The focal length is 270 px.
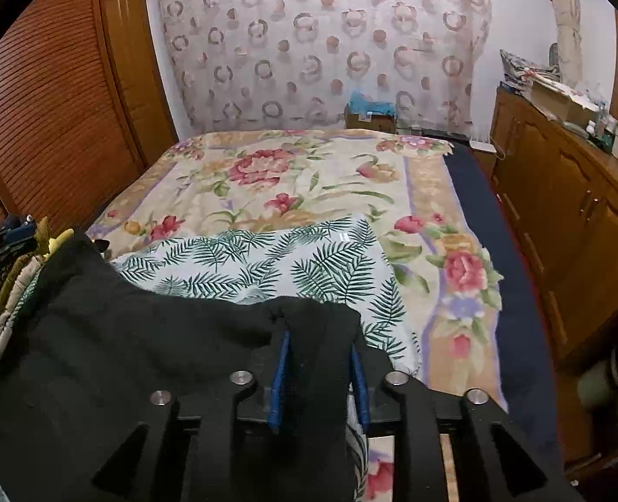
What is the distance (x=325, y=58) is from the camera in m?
1.508

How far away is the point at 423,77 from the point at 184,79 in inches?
67.52

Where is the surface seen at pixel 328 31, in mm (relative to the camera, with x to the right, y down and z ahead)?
(105, -1394, 1376)

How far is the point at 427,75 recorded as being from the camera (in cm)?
142.5

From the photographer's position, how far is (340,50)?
1455 mm

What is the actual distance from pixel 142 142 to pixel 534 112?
2.011m

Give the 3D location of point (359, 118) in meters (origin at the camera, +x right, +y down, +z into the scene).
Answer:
(0.314, -0.850, 1.637)

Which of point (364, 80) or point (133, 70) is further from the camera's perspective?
point (364, 80)

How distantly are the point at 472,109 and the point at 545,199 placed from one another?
0.844 metres

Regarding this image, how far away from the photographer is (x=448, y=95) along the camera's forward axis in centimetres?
146.8

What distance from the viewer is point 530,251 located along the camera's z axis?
114.9 cm

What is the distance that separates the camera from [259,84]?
1.702m

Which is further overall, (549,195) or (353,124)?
(353,124)

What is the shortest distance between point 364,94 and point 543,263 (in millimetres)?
1472

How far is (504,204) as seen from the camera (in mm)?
1447

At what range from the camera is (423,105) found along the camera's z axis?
1.563 meters

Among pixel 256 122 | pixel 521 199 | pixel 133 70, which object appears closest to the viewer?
pixel 133 70

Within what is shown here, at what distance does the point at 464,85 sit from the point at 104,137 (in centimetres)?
201.1

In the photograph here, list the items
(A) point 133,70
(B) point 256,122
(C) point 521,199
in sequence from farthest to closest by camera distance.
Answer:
(B) point 256,122 > (C) point 521,199 > (A) point 133,70

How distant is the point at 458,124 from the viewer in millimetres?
1569

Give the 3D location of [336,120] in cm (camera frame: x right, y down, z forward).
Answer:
(18.4, -90.2, 179.0)

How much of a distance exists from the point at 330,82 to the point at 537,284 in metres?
1.719

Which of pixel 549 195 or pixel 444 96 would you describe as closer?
pixel 549 195
